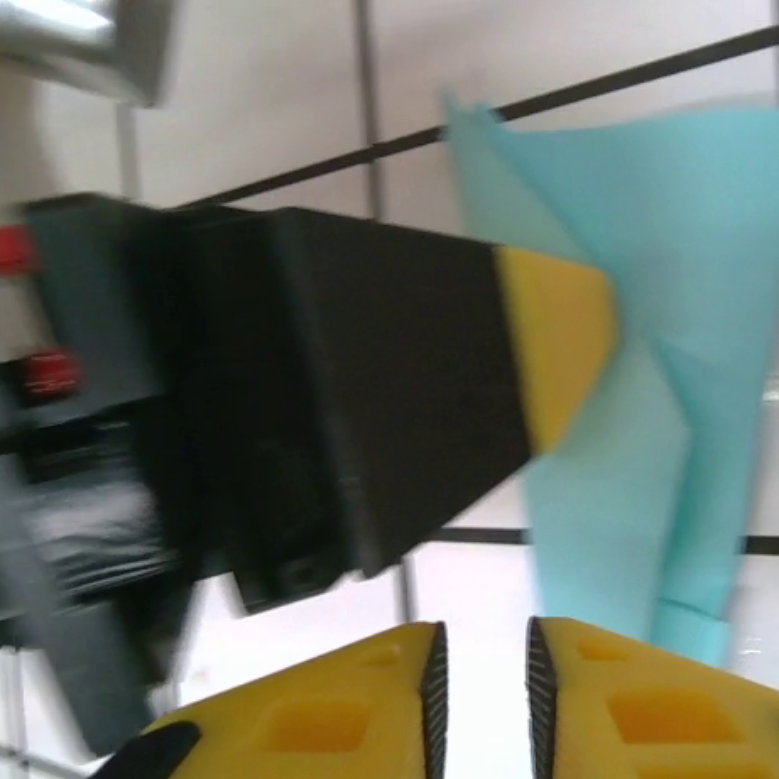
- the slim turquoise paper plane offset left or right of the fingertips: 4 centimeters right.
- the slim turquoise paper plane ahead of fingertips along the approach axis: 8 centimeters.
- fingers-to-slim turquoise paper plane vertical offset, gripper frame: 5 centimeters up.
